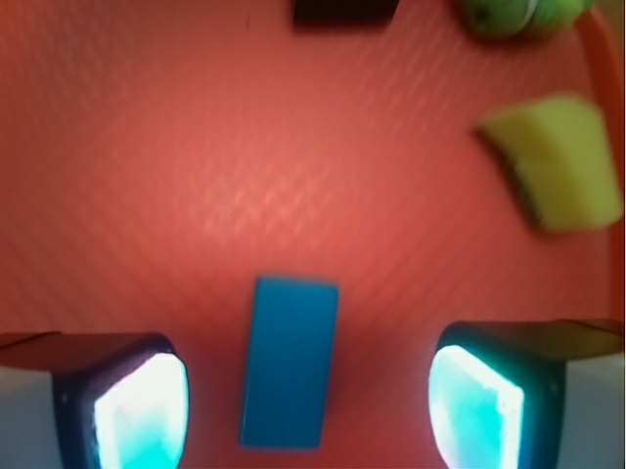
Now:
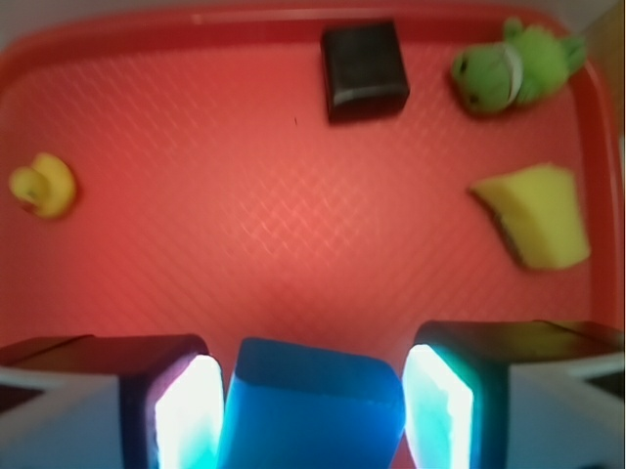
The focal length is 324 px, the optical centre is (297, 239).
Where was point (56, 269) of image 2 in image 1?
out of view
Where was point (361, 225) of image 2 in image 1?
[333, 167]
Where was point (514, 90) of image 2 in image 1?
[531, 7]
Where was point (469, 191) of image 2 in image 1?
[473, 131]
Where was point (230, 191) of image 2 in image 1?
[151, 111]
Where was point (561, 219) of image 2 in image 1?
[594, 164]
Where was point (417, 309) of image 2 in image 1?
[406, 284]
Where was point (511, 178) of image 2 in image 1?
[534, 106]
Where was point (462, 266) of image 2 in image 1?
[464, 229]
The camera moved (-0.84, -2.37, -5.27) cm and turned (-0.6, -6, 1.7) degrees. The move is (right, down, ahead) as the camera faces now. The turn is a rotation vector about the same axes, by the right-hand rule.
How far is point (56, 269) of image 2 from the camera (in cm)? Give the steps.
In image 1: out of view, so can't triangulate
Depth ≈ 18.2 cm
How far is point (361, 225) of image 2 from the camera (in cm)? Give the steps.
In image 1: (333, 167)
Lens distortion: small
With the camera's turn undone = (333, 167) rotated by (0.6, 6, -1.7) degrees = (366, 161)
Parallax in y = 161 - 225 = -64 px
Pixels from centre = 161 - 239 = -78 px
Depth = (focal length * move down - pixels from centre * move ahead) / parallax = (324 * (-2.37) - (-78) * (-5.27)) / (-64) = (-767.88 - 411.06) / (-64) = -1178.94 / (-64) = 18.4 cm
